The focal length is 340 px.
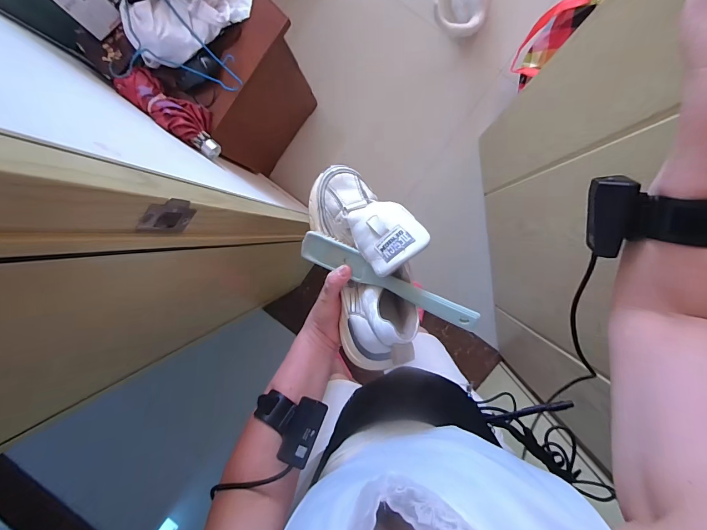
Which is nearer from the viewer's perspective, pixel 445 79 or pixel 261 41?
pixel 261 41

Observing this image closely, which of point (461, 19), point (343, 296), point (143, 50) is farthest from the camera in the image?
point (461, 19)

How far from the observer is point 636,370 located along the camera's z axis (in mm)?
266

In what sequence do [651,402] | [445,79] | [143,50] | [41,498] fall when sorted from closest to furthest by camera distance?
[651,402]
[143,50]
[445,79]
[41,498]

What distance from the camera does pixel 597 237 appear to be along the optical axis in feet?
1.06

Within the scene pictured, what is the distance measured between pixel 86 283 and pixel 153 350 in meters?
0.17

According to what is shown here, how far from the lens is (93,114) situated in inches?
23.41

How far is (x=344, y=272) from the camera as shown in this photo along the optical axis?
0.42m

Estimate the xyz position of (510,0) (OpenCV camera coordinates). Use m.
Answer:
(0.870, -1.468, 1.893)

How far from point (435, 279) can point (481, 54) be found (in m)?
0.79

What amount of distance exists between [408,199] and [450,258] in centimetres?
28.6

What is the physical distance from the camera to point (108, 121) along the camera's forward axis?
0.62m

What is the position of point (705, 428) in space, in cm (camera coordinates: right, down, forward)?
(21.5, 10.0, 21.3)

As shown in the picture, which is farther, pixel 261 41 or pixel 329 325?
pixel 261 41

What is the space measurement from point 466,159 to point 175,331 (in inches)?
41.75

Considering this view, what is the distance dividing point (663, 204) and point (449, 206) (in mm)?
1019

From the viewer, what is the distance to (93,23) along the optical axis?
2.329 ft

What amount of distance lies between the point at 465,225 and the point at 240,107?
33.40 inches

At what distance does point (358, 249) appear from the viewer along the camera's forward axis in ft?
1.37

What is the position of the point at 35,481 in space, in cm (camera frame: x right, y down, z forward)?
(-132.2, 90.2, 142.7)

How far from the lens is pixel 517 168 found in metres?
0.87

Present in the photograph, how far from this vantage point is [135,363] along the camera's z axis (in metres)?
0.52

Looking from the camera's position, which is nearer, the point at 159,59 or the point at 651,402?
the point at 651,402
